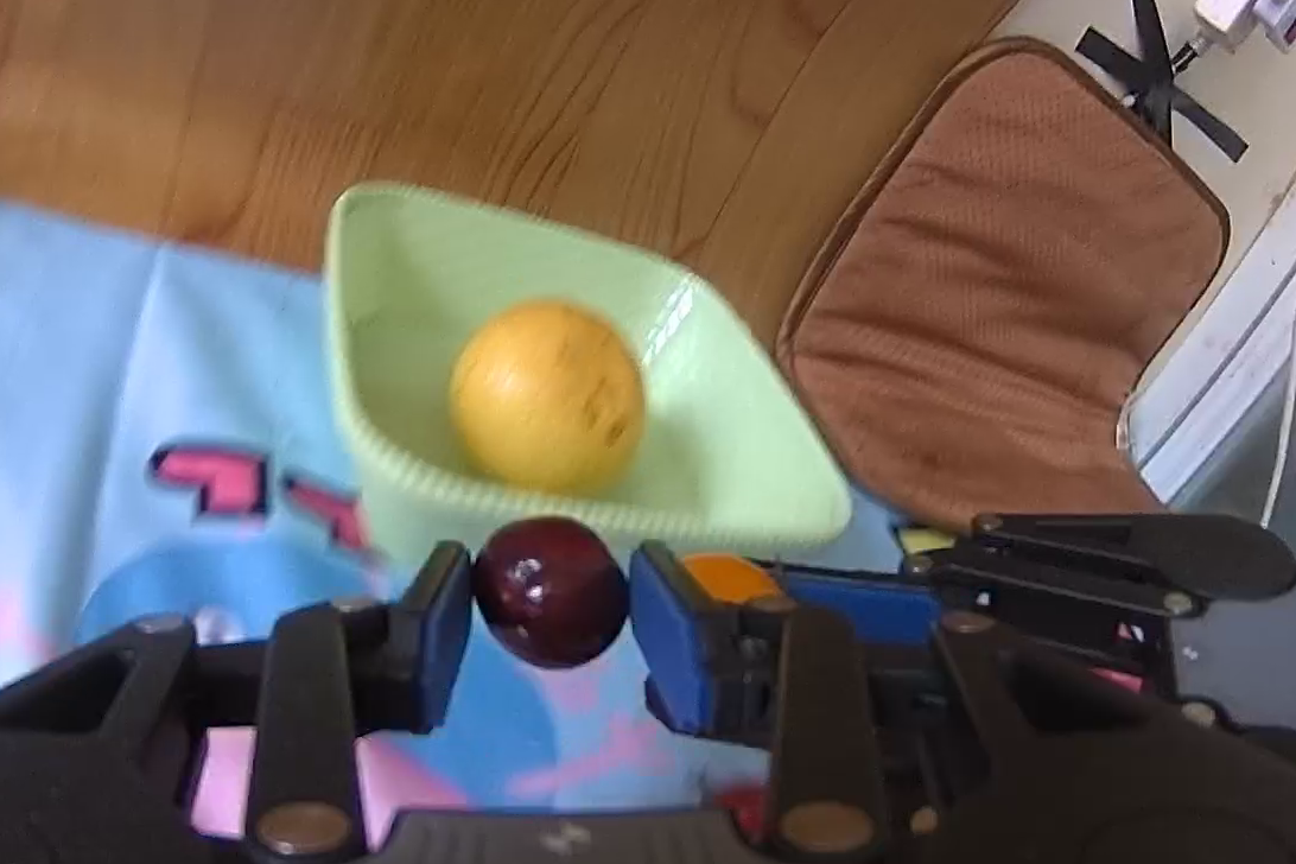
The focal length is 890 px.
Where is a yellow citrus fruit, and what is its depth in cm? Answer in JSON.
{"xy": [545, 385], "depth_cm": 26.5}
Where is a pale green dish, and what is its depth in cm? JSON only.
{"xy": [730, 465], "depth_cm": 34.1}
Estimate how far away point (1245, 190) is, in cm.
54.4
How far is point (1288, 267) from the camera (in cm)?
55.6
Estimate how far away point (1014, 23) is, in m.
0.418
